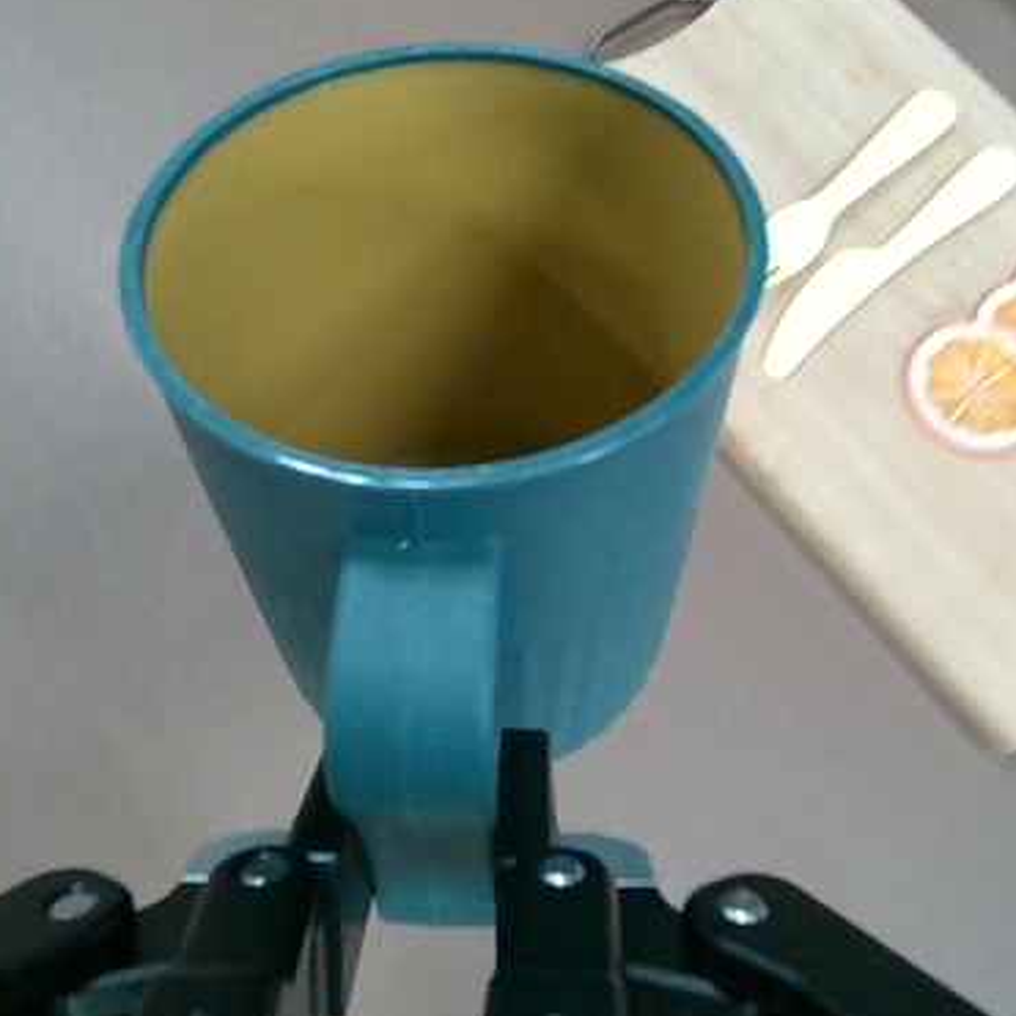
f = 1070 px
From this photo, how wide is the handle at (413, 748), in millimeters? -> approximately 18 millimetres
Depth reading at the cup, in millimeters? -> approximately 188 millimetres
